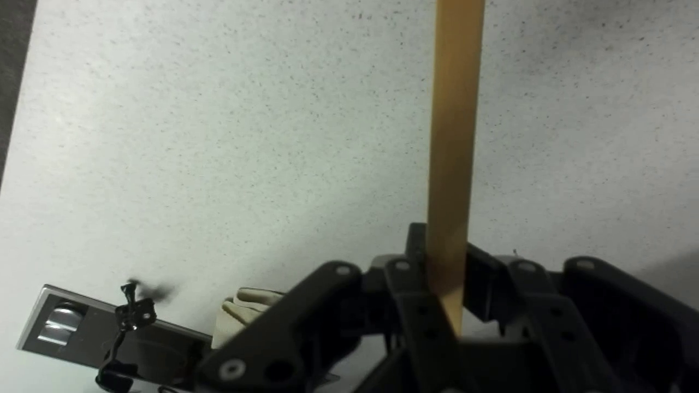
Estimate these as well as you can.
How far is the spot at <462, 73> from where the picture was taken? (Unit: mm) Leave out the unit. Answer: 107
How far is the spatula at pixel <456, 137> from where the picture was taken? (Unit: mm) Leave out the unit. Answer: 114
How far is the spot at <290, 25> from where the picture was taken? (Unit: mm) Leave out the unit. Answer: 267
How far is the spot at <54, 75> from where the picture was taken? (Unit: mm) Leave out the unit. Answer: 304
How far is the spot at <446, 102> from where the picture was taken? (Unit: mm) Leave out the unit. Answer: 111
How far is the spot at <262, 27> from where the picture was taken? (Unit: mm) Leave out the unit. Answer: 268
